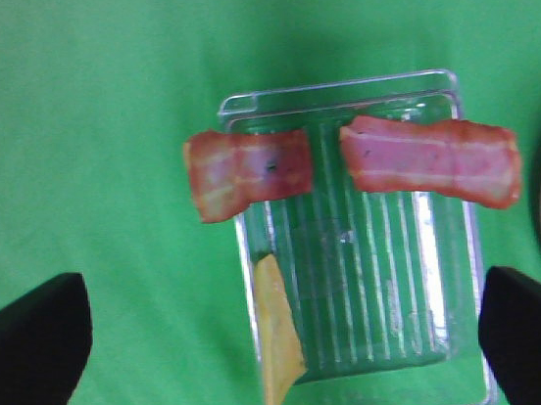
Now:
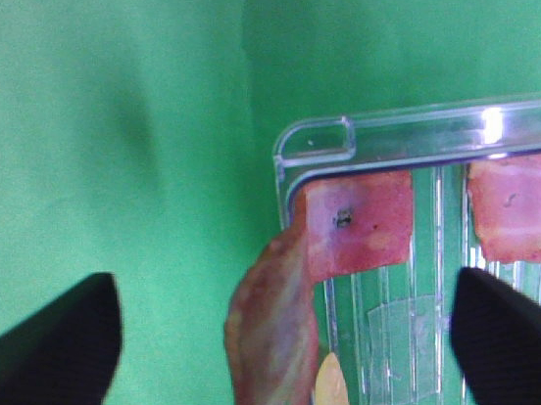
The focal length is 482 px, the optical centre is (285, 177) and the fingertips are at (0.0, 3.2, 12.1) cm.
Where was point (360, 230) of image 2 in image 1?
[280, 172]
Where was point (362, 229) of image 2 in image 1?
[281, 171]
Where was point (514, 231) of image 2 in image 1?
[371, 172]
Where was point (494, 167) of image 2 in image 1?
[354, 134]
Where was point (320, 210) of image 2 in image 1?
[256, 161]
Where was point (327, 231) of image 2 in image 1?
[262, 173]
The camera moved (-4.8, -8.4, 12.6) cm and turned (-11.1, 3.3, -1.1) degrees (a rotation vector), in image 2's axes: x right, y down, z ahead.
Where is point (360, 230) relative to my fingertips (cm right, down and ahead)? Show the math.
Same point in image 1: (280, 172)
Lens distortion: small
Without the rotation = (280, 172) rotated by (11.1, -3.3, 1.1) degrees = (253, 77)
Disparity in y = 77 - 230 = -153 px
Pixels from centre = 77 - 177 = -100 px
Depth = (focal length * move down - pixels from centre * move ahead) / disparity = (482 * (-8.4) - (-100) * 12.6) / (-153) = (-4048.8 - (-1260)) / (-153) = -2788.8 / (-153) = 18.2 cm
Right of the camera = (x - centre x) * depth / focal length = (360 - 285) * 18.2 / 482 = 2.8 cm
Down from the camera = (y - centre y) * depth / focal length = (230 - 177) * 18.2 / 482 = 2.0 cm
From the fingertips = (right, down, depth) - fingertips = (2.8, 2.0, 18.2) - (0.0, 3.2, 12.1) = (2.8, -1.2, 6.1) cm
Would closing now pinch that exact spot? no
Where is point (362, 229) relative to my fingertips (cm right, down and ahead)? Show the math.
Same point in image 1: (281, 171)
Lens distortion: small
Without the rotation = (281, 171) rotated by (11.1, -3.3, 1.1) degrees = (254, 76)
Disparity in y = 76 - 229 = -153 px
Pixels from centre = 76 - 177 = -101 px
Depth = (focal length * move down - pixels from centre * move ahead) / disparity = (482 * (-8.4) - (-101) * 12.6) / (-153) = (-4048.8 - (-1272.6)) / (-153) = -2776.2 / (-153) = 18.1 cm
Right of the camera = (x - centre x) * depth / focal length = (362 - 285) * 18.1 / 482 = 2.9 cm
Down from the camera = (y - centre y) * depth / focal length = (229 - 177) * 18.1 / 482 = 2.0 cm
From the fingertips = (right, down, depth) - fingertips = (2.9, 2.0, 18.1) - (0.0, 3.2, 12.1) = (2.9, -1.2, 6.0) cm
Would closing now pinch that exact spot? no
